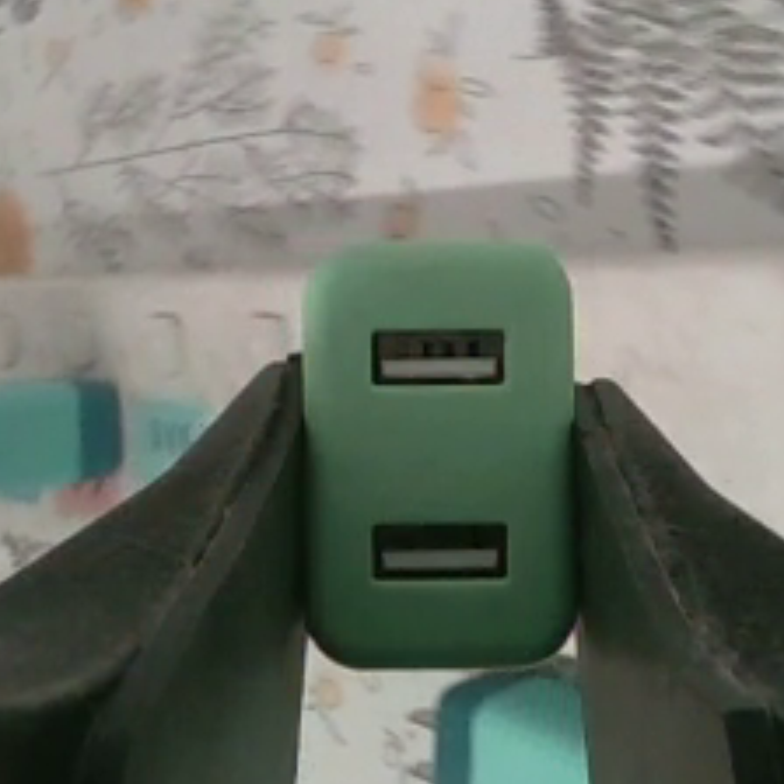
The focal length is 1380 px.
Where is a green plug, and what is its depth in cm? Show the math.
Position in the image: (439, 505)
Opposite edges: (439, 246), (439, 666)
Apparent size = 666 - 246 = 420 px
Real size ~ 3.9 cm
Distance = focal length * real size / apparent size = 1380 * 3.9 / 420 = 12.8 cm
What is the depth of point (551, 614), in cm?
12.7
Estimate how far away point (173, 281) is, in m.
0.35
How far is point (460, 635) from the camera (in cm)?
12.7
